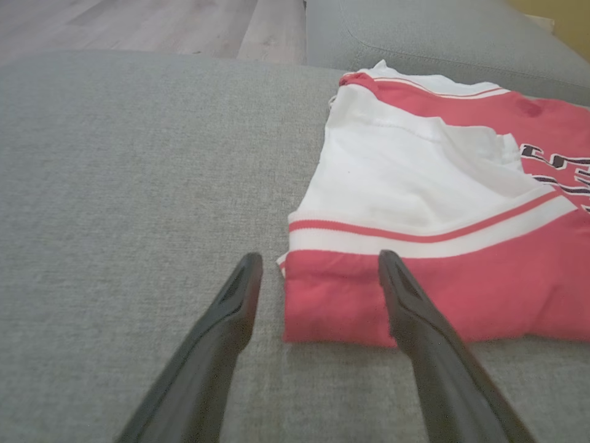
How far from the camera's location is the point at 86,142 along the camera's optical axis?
18.7 centimetres

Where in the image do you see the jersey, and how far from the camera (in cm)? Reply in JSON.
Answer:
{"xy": [540, 288], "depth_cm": 11.5}

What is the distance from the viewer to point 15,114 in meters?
0.209

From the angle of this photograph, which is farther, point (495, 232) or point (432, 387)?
point (495, 232)

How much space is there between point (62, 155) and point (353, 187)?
16.5 cm

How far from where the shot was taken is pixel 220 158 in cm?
18.1

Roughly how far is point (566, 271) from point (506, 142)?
0.091 metres

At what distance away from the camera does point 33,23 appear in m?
1.257

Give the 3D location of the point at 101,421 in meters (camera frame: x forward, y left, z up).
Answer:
(0.094, 0.062, -0.064)

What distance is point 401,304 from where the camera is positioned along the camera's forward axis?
7.9 cm

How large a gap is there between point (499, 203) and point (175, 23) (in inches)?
64.95

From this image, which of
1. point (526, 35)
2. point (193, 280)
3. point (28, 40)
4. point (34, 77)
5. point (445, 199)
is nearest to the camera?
point (193, 280)

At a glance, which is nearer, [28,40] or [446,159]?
[446,159]

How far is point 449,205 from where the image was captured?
0.147 meters

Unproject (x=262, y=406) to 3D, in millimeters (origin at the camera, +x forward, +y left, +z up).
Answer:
(99, 11, -62)

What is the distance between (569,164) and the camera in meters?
0.196

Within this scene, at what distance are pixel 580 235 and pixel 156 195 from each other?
0.218m

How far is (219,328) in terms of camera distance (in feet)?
0.242
